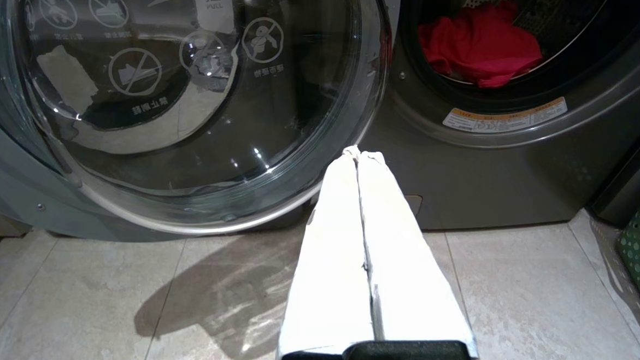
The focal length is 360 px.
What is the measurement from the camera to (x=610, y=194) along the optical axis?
86.4 centimetres

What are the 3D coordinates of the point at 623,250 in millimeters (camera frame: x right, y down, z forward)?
(720, 168, 823)

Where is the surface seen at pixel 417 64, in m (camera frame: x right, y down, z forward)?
(0.170, -0.201, 0.622)

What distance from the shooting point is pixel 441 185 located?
78.2 cm

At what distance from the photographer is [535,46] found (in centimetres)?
71.7

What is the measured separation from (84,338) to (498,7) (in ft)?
3.804

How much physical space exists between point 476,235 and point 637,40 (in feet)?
1.658

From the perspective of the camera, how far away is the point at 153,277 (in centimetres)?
84.5

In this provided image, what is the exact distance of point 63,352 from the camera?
72.5 cm

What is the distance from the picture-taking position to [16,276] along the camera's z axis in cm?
86.4

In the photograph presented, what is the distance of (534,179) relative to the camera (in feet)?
2.565

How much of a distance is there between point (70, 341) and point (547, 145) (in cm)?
107.5

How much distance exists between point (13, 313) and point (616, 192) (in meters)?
1.445

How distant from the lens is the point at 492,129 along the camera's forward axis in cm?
71.2

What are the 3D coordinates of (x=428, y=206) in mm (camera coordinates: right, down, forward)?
(255, 62, 831)

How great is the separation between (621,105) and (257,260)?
2.697 feet

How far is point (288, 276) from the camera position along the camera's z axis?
830mm

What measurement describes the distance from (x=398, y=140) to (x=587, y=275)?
1.875 feet
